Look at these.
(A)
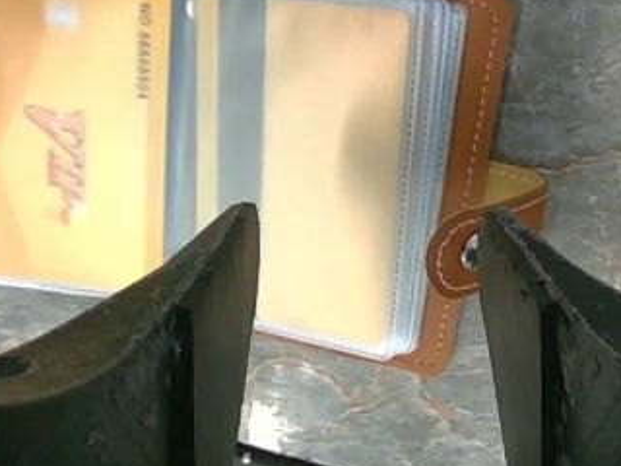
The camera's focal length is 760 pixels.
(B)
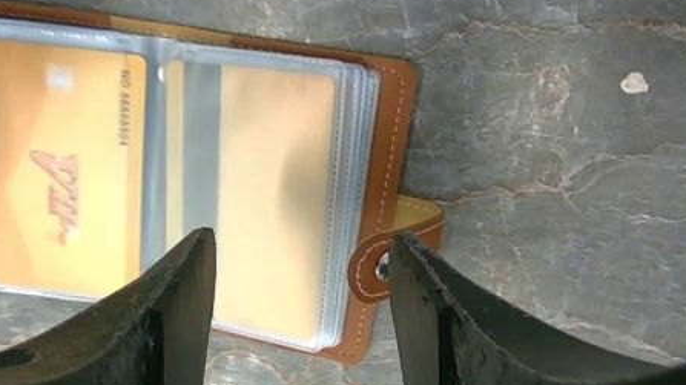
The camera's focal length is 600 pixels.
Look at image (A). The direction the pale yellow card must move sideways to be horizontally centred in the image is right.
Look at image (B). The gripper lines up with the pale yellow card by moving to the left.
